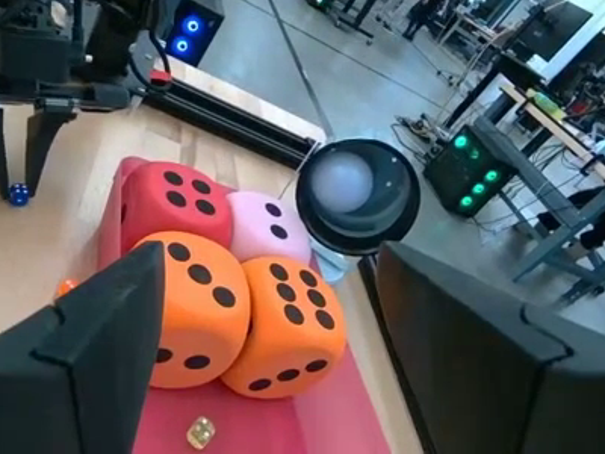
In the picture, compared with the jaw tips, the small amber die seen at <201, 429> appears lower.
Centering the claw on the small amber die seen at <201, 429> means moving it 3 centimetres left and 22 centimetres down.
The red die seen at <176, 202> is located 27 centimetres from the end effector's fingertips.
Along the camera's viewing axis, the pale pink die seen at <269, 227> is 42 centimetres out.
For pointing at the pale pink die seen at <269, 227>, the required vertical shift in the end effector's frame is down.
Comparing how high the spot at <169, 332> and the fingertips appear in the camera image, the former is lower.
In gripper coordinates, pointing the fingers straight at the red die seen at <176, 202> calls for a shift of 5 centimetres left and 9 centimetres down.
